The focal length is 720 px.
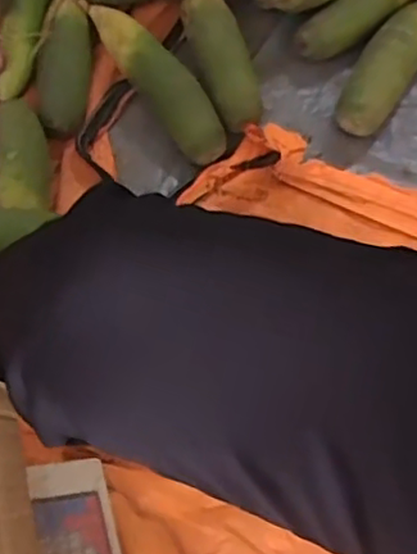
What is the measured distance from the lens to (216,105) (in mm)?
779

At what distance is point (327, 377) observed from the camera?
291 millimetres

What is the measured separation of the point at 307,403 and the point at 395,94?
0.558 m

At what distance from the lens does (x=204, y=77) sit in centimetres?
78.3

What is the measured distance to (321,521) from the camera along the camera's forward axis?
12.56 inches

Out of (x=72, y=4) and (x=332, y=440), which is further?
(x=72, y=4)

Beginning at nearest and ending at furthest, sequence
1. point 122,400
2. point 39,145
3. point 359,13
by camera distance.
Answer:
point 122,400
point 39,145
point 359,13

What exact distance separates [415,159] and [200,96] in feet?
0.781

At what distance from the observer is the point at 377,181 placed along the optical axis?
763 mm

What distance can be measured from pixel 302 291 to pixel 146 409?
8.0 cm

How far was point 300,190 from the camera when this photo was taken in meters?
0.779

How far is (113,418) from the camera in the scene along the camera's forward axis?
287 millimetres

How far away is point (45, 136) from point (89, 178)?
6.6 centimetres

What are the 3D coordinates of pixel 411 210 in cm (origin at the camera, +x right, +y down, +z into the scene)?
(20.9, -6.8, 76.3)

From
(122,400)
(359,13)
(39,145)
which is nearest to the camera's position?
(122,400)

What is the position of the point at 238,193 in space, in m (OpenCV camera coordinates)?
(0.031, -0.091, 0.786)

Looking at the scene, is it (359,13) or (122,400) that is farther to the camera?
(359,13)

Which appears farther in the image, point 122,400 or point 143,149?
point 143,149

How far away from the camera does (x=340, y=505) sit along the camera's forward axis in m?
0.311

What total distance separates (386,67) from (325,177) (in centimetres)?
12.6

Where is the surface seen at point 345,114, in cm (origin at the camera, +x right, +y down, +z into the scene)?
(14.2, -16.8, 76.6)

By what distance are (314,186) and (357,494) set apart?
50.8cm

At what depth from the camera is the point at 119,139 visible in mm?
778
